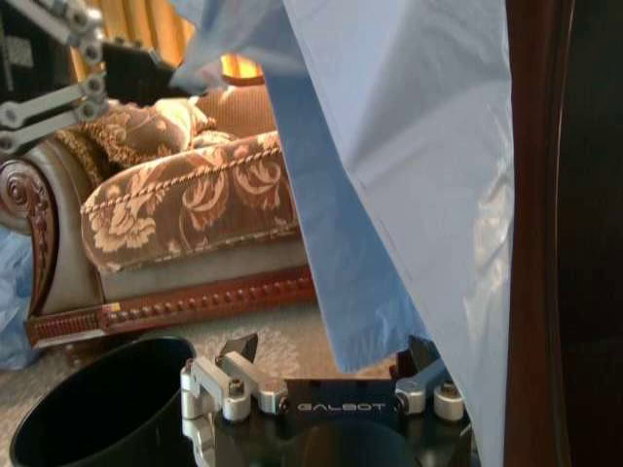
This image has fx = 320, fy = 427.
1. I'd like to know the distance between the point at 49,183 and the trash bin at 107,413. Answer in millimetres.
The trash bin at 107,413 lies at a distance from the point at 49,183 of about 714 mm.
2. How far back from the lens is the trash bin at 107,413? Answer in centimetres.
The range from the camera to the trash bin at 107,413 is 51.2 cm.
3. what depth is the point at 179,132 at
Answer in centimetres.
From where the picture was taken, the point at 179,132 is about 118.7 cm away.
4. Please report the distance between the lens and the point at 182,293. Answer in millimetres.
The distance from the camera to the point at 182,293 is 1011 mm.
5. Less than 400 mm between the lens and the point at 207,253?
no
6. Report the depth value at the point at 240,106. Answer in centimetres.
The depth of the point at 240,106 is 171.5 cm.
